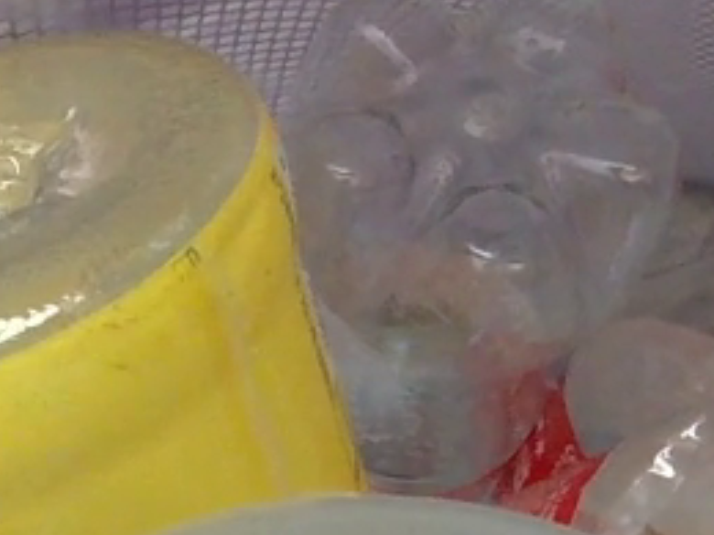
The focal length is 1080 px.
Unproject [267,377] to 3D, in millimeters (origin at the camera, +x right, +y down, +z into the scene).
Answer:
(-9, 11, 111)

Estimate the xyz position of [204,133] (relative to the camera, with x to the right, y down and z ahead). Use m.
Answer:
(-0.015, -0.014, 0.111)

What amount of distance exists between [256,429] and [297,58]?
2.62 inches

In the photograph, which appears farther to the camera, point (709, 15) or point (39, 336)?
point (709, 15)

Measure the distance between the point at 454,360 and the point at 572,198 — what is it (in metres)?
0.030

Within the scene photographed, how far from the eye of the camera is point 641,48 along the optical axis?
0.550ft

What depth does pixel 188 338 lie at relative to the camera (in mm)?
100

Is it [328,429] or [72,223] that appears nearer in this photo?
[72,223]

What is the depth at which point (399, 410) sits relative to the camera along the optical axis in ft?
0.537

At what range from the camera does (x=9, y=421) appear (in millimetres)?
94

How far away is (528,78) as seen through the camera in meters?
0.153

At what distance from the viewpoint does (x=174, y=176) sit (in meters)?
0.105

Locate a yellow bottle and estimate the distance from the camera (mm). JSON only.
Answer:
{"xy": [4, 316], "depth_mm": 93}

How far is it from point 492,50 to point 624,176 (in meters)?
0.027

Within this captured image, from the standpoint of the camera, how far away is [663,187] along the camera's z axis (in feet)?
0.497

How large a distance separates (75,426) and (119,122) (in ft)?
0.114

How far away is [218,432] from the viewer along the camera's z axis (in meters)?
0.108
